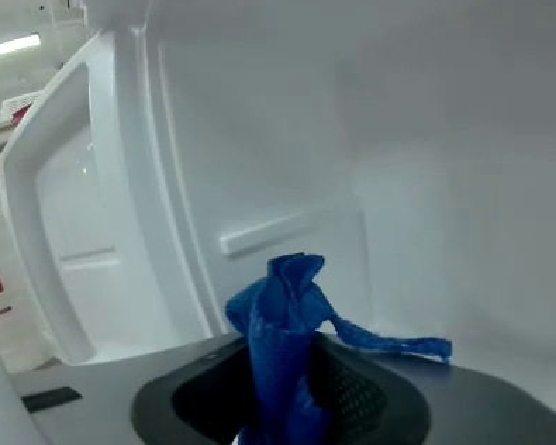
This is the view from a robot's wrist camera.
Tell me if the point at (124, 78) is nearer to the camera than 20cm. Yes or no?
yes
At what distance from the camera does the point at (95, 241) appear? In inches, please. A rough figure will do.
It's roughly 7in from the lens.
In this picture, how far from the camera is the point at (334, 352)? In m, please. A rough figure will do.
The camera is 0.08m from the point at (334, 352).
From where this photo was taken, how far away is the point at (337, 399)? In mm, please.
I'd say 70mm.
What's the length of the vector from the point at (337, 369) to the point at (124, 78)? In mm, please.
That's roughly 206mm.
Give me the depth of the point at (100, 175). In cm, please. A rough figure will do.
Looks like 13cm.
